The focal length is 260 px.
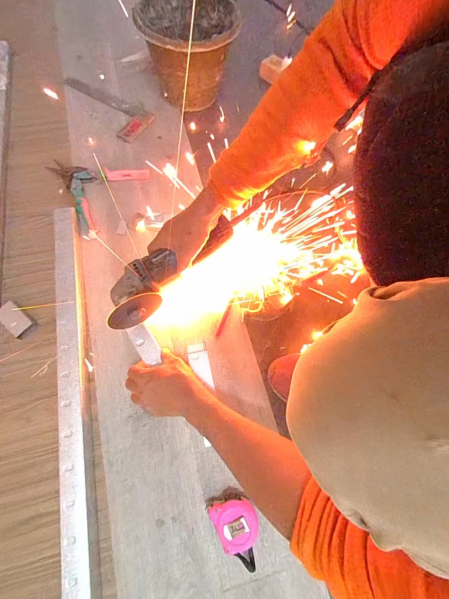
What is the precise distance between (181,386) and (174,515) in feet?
0.731

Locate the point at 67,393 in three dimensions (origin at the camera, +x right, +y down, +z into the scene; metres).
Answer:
(-0.265, 0.159, 0.411)

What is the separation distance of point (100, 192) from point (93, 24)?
2.675 feet

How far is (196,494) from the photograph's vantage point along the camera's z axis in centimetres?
41.2

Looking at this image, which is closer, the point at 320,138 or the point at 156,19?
the point at 320,138

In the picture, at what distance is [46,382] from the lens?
446 mm

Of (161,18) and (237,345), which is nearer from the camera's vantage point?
(237,345)

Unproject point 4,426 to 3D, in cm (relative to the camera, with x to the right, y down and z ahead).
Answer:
(-38.4, 22.2, 41.5)

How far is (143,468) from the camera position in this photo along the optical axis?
1.372 feet

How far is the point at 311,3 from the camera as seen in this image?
111.1 centimetres

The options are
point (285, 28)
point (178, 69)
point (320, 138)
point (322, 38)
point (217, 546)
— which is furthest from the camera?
point (285, 28)

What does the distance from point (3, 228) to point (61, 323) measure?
288mm

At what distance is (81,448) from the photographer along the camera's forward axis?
38.6cm

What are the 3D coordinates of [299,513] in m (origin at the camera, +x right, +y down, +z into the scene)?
(0.067, 0.196, 0.234)

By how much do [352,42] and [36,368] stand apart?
0.641m

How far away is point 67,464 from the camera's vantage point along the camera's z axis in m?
0.374

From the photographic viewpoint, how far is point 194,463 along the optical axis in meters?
0.427

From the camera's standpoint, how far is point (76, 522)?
1.145 ft

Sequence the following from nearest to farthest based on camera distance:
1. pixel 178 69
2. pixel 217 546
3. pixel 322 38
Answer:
pixel 322 38 < pixel 217 546 < pixel 178 69

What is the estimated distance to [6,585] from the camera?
344 mm

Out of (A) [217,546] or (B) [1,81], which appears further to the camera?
(B) [1,81]

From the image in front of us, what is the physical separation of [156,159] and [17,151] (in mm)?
341

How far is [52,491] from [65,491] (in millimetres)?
53
